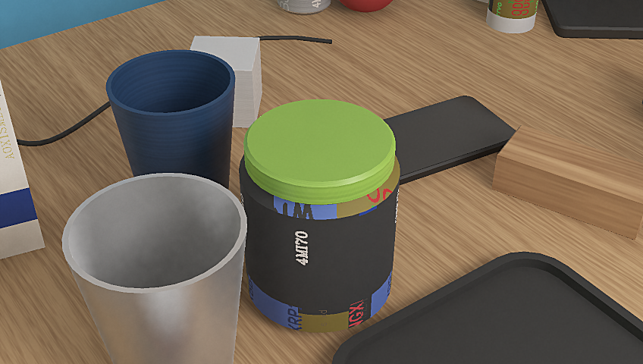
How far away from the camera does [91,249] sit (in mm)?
418

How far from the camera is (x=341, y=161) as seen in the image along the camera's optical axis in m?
0.427

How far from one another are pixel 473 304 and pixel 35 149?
0.348m

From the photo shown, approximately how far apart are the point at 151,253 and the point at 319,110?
0.122 metres

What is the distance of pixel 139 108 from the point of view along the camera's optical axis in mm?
537

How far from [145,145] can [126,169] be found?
12.1cm

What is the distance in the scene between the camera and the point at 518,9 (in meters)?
0.760

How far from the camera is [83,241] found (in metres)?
0.411

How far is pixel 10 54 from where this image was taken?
0.739 meters

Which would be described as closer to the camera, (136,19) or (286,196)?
(286,196)

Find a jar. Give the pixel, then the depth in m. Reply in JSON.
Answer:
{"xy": [319, 214], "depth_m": 0.421}

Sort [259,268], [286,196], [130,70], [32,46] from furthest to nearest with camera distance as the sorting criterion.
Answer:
[32,46]
[130,70]
[259,268]
[286,196]

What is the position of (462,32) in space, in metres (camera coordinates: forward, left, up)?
(0.777, -0.132, 0.141)

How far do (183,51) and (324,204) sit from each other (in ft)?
0.569

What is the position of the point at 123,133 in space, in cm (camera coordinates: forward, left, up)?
(49.8, 11.9, 2.9)

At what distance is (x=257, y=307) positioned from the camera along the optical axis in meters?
0.487

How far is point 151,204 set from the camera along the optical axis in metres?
0.437

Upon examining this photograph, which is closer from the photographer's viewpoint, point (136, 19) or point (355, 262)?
point (355, 262)
